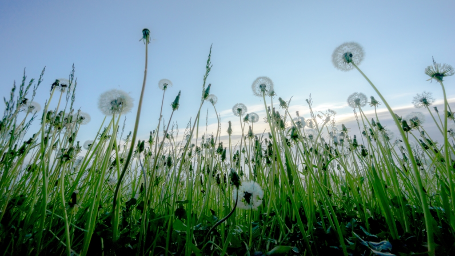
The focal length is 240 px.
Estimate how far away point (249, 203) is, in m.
0.345
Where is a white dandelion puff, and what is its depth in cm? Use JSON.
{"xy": [115, 102], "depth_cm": 32.0}
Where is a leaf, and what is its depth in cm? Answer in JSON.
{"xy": [281, 250], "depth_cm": 26.0}
